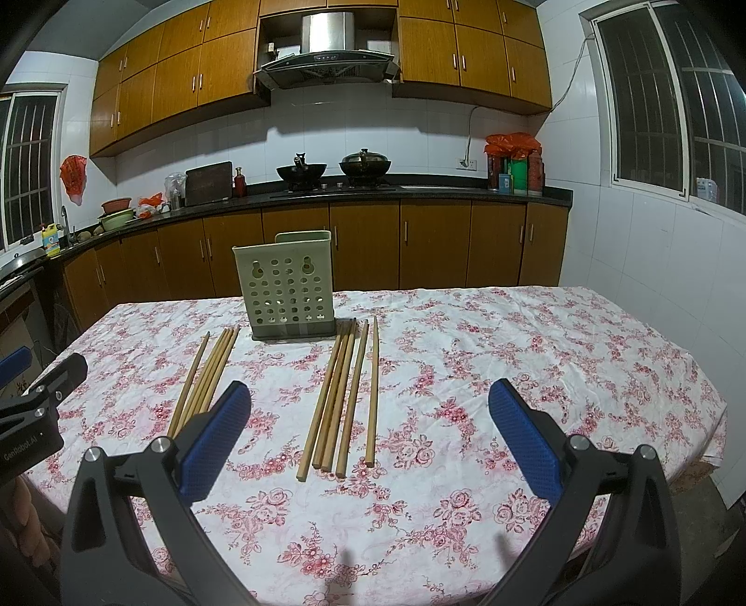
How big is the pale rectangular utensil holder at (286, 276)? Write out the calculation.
Real size: about 15.8 cm
Edges: (281, 233), (287, 338)
Size in pixels = sqrt((287 - 281)^2 + (338 - 233)^2) = 105 px
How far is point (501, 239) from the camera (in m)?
1.602
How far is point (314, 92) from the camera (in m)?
1.645
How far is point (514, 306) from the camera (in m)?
0.511
